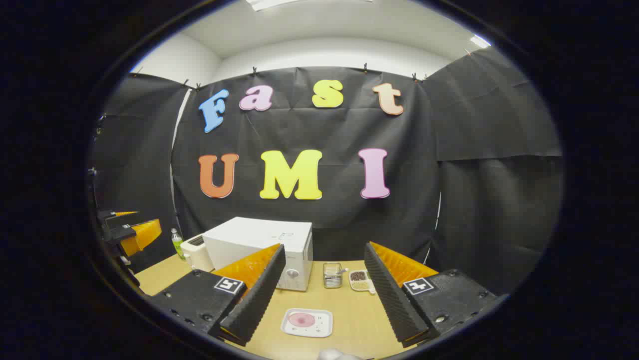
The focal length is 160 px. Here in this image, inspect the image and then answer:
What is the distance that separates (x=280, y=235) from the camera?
0.59 metres

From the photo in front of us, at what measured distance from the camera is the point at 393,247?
0.87 meters

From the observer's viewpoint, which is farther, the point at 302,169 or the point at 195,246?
the point at 302,169

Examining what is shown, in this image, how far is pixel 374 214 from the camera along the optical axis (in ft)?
2.85

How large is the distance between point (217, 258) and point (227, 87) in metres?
1.18

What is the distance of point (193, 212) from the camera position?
29.04 inches

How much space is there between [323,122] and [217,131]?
660 mm

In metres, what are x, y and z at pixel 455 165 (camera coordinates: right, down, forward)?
(0.759, -0.119, 0.659)

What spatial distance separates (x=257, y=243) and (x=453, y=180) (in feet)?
3.39

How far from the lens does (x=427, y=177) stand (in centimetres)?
83.0

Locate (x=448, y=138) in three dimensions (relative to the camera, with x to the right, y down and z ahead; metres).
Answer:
(0.752, -0.306, 0.688)

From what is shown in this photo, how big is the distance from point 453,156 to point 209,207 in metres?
1.47

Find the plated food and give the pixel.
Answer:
(306, 322)

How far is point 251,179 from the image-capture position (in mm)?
858

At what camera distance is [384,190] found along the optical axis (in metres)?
0.86

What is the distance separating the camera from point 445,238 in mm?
714

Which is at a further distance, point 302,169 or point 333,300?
point 302,169

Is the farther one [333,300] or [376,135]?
[376,135]
